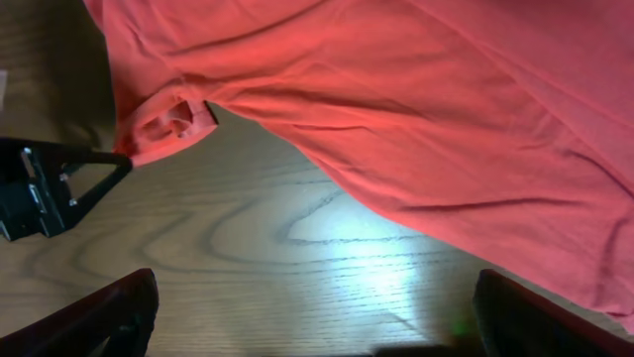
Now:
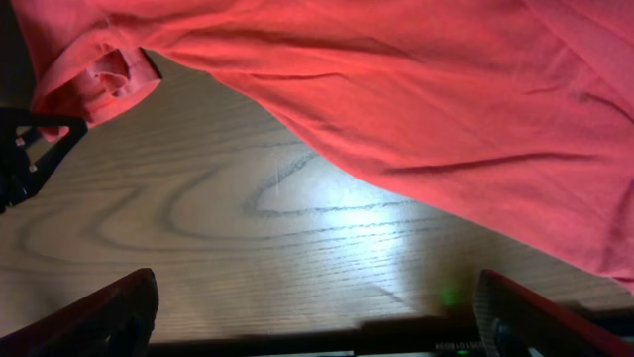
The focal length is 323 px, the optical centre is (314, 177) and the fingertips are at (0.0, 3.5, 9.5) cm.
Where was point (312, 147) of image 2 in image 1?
[339, 185]
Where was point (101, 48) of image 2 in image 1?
[175, 99]
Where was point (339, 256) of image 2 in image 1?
[359, 284]
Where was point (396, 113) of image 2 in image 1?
[411, 160]
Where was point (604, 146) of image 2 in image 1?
[587, 194]
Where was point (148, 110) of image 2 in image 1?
[203, 149]
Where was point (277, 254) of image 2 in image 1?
[303, 279]
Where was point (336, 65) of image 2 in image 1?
[362, 120]
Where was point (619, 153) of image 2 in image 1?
[601, 200]
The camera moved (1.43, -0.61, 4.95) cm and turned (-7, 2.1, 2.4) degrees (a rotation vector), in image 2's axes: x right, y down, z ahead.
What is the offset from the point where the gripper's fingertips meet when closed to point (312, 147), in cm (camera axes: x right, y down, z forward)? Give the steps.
In image 1: (339, 185)
Lens distortion: small
With the camera's turn undone = (339, 185) rotated by (7, -2.1, -2.4) degrees = (327, 145)
Disparity in x = 327 - 312 = 15 px
Pixels from centre = 327 - 314 = 13 px
Depth = (focal length · move right - pixels from centre · move ahead) / disparity = (323 · 1.43 - 13 · 4.95) / 15 = (461.89 - 64.35) / 15 = 397.54 / 15 = 26.5 cm
Right of the camera = (x - centre x) · depth / focal length = (312 - 314) · 26.5 / 323 = -0.2 cm
Down from the camera = (y - centre y) · depth / focal length = (147 - 177) · 26.5 / 323 = -2.5 cm
From the fingertips = (right, down, depth) - fingertips = (-0.2, -2.5, 26.5) - (0.0, 3.5, 9.5) = (-0.2, -6.0, 17.0) cm
Between the fingers? no
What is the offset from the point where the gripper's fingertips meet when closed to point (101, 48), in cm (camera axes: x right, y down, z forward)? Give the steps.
In image 1: (175, 99)
Lens distortion: small
With the camera's turn undone = (175, 99) rotated by (7, -2.1, -2.4) degrees = (151, 61)
Disparity in x = 151 - 101 = 50 px
Pixels from centre = 151 - 314 = -163 px
Depth = (focal length · move right - pixels from centre · move ahead) / disparity = (323 · 1.43 - (-163) · 4.95) / 50 = (461.89 - (-806.85)) / 50 = 1268.74 / 50 = 25.4 cm
Right of the camera ≈ -17.0 cm
Down from the camera ≈ -10.3 cm
From the fingertips = (right, down, depth) - fingertips = (-17.0, -10.3, 25.4) - (0.0, 3.5, 9.5) = (-17.0, -13.8, 15.9) cm
Between the fingers? no
